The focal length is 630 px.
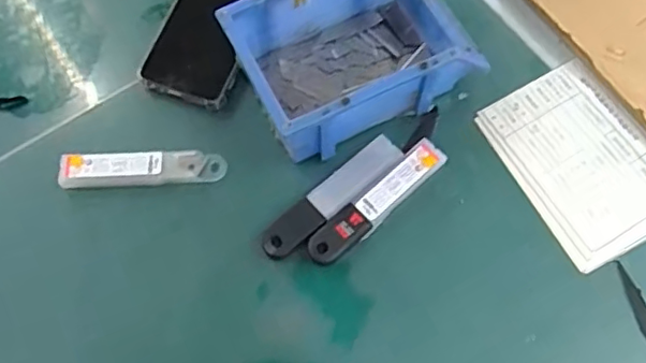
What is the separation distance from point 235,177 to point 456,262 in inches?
7.18

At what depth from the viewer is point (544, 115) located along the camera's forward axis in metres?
0.508

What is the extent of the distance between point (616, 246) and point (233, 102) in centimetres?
31.8

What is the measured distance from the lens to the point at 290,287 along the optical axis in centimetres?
46.5

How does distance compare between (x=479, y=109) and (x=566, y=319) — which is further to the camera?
(x=479, y=109)

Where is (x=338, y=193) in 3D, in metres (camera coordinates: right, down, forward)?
(0.012, 0.009, 0.476)

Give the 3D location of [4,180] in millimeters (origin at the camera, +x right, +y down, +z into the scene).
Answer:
(-252, 0, 498)

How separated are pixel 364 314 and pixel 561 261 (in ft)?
0.505

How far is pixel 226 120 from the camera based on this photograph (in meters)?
0.512

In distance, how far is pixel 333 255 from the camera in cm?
46.4

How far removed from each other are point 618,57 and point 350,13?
224mm

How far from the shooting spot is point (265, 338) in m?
0.447

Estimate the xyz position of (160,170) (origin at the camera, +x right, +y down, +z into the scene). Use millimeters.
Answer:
(-126, -9, 487)

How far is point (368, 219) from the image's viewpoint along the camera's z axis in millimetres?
470

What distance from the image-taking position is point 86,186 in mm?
488

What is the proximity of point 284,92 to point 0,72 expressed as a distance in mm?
244

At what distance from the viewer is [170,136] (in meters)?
0.503

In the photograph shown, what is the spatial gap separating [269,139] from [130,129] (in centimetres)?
11.3

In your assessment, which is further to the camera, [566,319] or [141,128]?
[141,128]

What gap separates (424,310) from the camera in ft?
1.504
